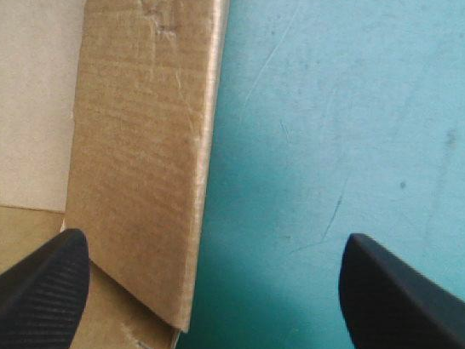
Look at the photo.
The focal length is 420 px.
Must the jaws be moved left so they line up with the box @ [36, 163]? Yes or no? yes
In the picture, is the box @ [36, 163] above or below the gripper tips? above
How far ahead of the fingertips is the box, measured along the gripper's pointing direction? 0.125 m
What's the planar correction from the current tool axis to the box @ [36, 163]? left 0.103 m / down 0.022 m
